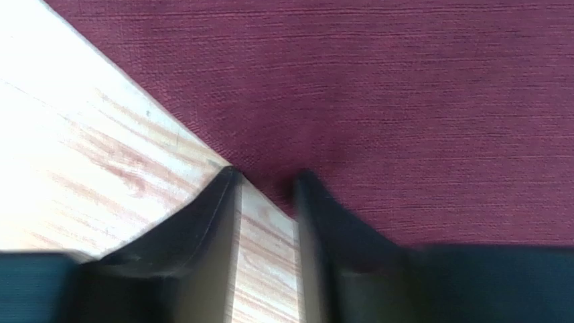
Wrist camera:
The off-center distance of the cloth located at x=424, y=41 from the gripper centerline is 4.8 centimetres right.
Counting only the direction the gripper points, the cloth is ahead of the jaw tips by 2.1 centimetres.
